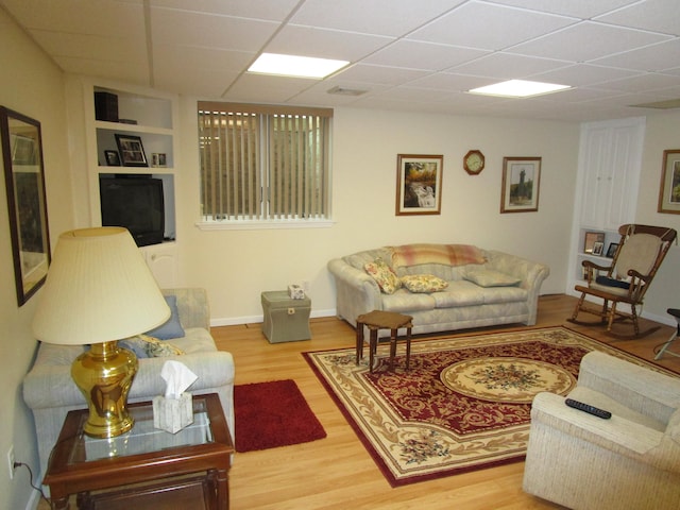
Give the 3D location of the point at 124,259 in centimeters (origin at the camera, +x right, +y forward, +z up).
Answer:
(-87, 205, -2)

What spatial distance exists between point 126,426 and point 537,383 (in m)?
3.30

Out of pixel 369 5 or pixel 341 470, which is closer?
pixel 369 5

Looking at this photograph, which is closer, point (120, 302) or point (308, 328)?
point (120, 302)

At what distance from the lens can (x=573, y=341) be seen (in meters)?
5.31

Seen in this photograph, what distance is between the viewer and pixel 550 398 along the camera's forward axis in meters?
2.68

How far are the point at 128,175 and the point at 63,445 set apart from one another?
10.4 feet

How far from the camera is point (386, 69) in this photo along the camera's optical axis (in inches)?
143

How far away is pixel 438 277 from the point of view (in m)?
5.73

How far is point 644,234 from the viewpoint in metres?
5.72

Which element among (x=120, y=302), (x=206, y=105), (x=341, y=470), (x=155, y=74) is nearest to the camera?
(x=120, y=302)

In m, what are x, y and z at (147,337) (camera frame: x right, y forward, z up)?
(-1.18, 3.10, -0.50)

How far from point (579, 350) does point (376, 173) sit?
2.90 m

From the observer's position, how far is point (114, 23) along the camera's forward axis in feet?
8.64

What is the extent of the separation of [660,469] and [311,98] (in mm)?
4136

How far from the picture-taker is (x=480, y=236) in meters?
6.70

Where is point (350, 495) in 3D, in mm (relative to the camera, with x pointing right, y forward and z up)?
(55, 2773, -1319)

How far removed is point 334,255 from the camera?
597 cm

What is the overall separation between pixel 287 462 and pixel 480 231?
4509 millimetres

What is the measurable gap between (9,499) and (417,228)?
16.3 feet

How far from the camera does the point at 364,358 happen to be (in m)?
4.73

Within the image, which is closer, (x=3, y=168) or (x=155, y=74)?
(x=3, y=168)

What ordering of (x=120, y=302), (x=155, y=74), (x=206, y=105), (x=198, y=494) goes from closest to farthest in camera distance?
1. (x=120, y=302)
2. (x=198, y=494)
3. (x=155, y=74)
4. (x=206, y=105)
